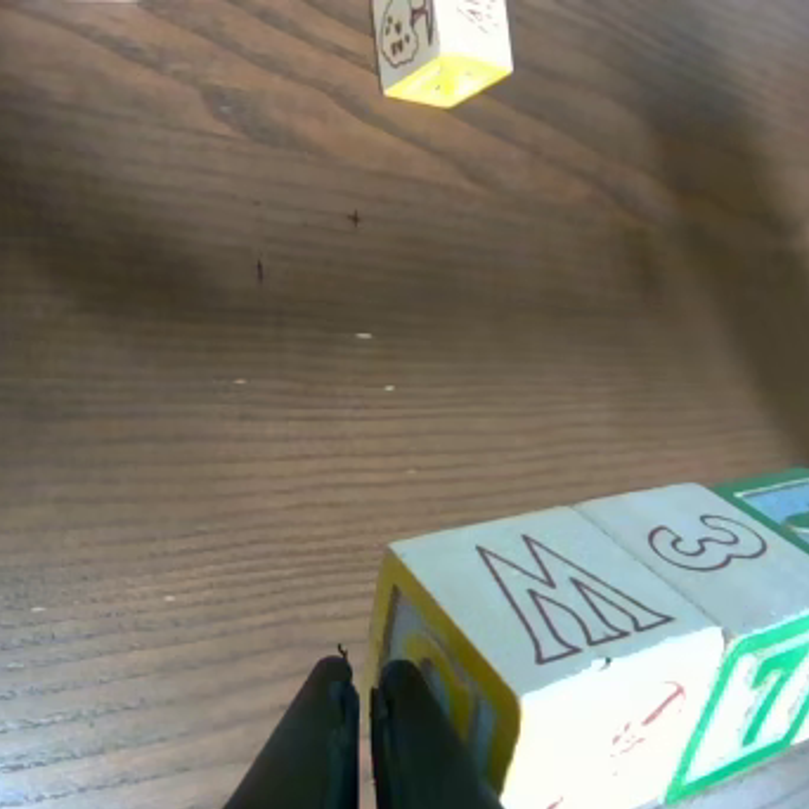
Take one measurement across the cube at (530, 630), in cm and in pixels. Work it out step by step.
Physical size ≈ 4.4 cm
Endpoints: (440, 532), (667, 779)
Size in pixels = √((667 - 440)² + (779 - 532)²) = 335 px
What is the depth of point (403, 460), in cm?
23.8
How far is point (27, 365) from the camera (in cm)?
17.3
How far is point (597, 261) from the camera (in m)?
0.30
